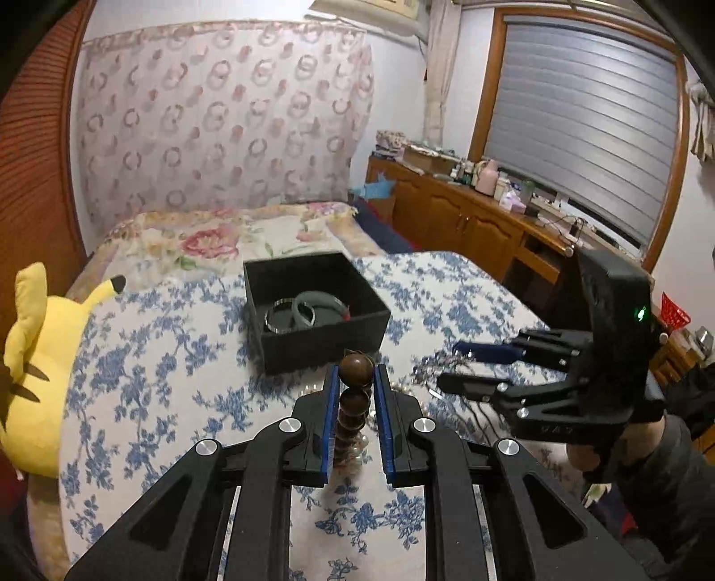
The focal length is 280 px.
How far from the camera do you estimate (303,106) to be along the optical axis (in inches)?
64.22

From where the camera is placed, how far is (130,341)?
0.238m

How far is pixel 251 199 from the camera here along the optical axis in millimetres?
1920

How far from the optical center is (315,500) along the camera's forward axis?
0.165 metres

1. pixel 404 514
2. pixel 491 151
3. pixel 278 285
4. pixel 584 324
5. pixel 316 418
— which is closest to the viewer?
pixel 316 418

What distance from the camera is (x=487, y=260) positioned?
1.410 metres

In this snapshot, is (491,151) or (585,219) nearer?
(585,219)

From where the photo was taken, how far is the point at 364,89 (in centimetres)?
171.2

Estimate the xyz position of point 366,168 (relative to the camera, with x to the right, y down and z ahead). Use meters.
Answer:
(0.083, -1.201, 2.221)

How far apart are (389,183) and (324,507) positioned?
6.860 feet

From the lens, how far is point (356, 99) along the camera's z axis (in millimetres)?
1748

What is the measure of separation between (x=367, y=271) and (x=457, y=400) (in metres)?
0.245

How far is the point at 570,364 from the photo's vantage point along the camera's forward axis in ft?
0.522

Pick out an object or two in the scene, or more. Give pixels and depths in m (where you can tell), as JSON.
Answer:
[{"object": "metal bangle", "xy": [279, 319]}, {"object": "green bangle", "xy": [320, 301]}, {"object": "black box", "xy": [322, 344], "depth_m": 0.252}, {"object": "yellow plush toy", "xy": [40, 371]}]

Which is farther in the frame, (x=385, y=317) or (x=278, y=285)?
(x=278, y=285)

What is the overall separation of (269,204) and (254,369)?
6.743ft

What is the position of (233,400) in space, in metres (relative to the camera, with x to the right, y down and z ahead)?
(-0.113, 0.088, 0.222)

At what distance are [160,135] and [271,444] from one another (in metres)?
2.139
